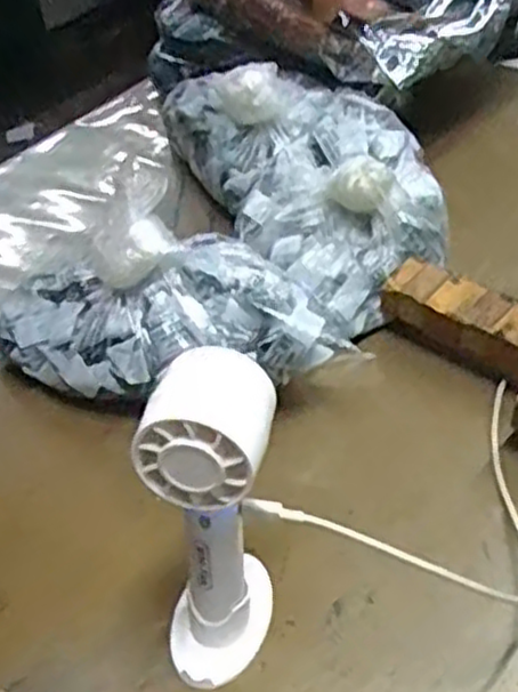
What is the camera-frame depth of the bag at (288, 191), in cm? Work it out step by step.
Opposite edges: (162, 99), (381, 320)
True size parallel to the image plane: about 23.3 cm
Size in pixels = sqrt((381 - 162)^2 + (320 - 99)^2) = 311 px
Focal length: about 820 px
Depth = focal length * true size / size in pixels = 820 * 23.3 / 311 = 61.4 cm
